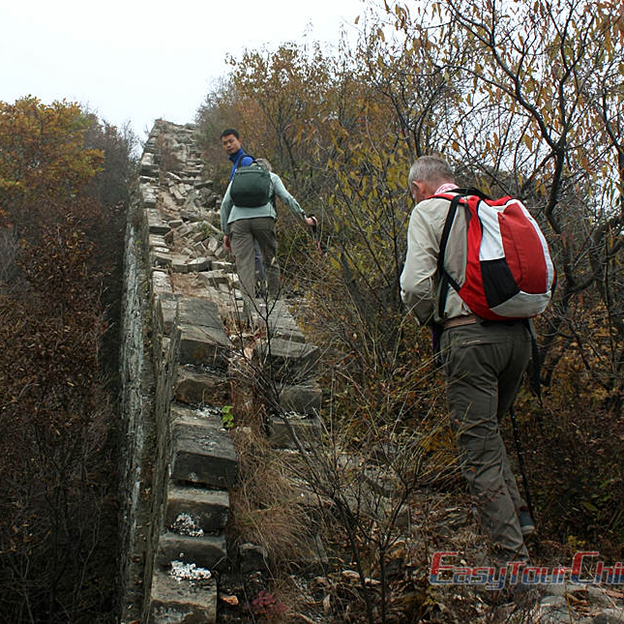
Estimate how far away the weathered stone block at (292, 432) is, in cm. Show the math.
Edges: (269, 432), (321, 432)
True span: about 32.5 cm
Span in pixels = 321 - 269 = 52 px
Focal length: about 630 px
Depth = focal length * true span / span in pixels = 630 * 32.5 / 52 = 393.8 cm
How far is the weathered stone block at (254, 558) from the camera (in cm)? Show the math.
Edges: (250, 542), (250, 573)
True span: about 15.1 cm
Span in pixels = 573 - 542 = 31 px
Depth = focal length * true span / span in pixels = 630 * 15.1 / 31 = 306.9 cm
